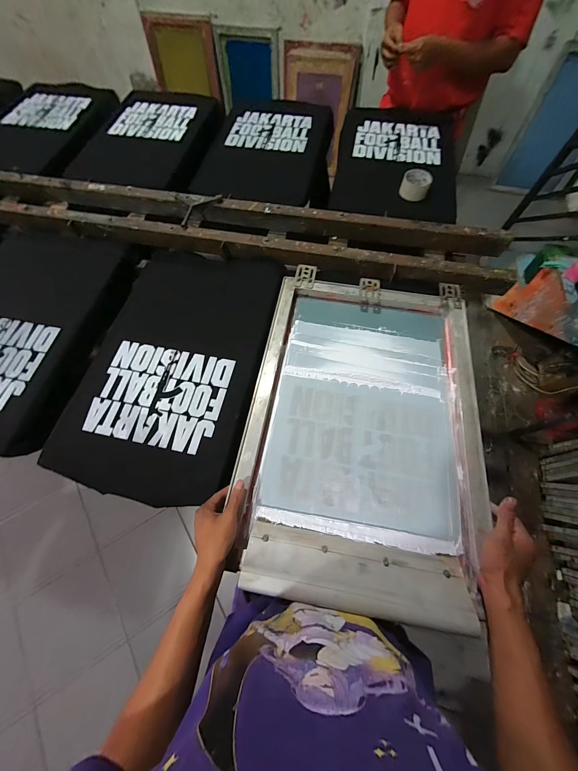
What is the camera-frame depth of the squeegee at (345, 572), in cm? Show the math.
Edges: (241, 558), (474, 603)
True size across the line of sight ~ 37.8 cm
Apparent size = sqrt((474 - 241)**2 + (603 - 558)**2) = 237 px
Focal length ~ 270 px
Distance from the camera = focal length * true size / apparent size = 270 * 37.8 / 237 = 43.1 cm
